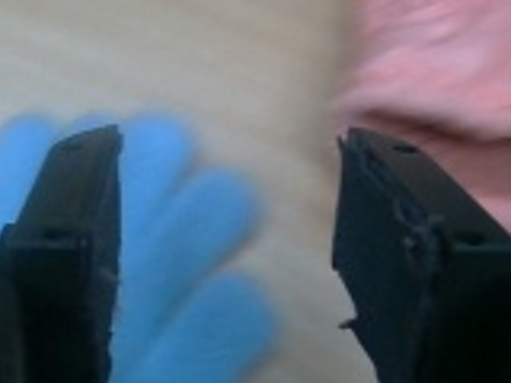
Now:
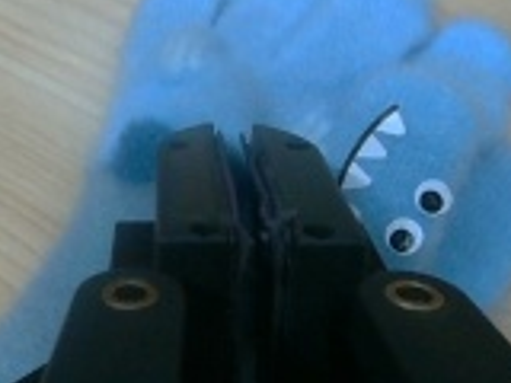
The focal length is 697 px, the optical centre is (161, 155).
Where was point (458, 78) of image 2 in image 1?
[199, 221]
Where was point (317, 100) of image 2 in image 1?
hidden
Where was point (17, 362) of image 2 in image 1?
out of view
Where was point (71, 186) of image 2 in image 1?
out of view
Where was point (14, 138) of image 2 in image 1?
out of view
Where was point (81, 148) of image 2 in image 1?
out of view
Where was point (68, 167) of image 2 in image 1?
out of view
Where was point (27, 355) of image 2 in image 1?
out of view
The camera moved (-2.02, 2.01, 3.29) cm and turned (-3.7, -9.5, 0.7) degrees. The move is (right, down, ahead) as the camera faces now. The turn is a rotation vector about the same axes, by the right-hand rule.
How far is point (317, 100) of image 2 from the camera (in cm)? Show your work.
Match in image 1: hidden, so can't triangulate
Estimated depth ≈ 12.0 cm
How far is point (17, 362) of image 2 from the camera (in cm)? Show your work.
Match in image 1: out of view, so can't triangulate
Estimated depth ≈ 11.9 cm
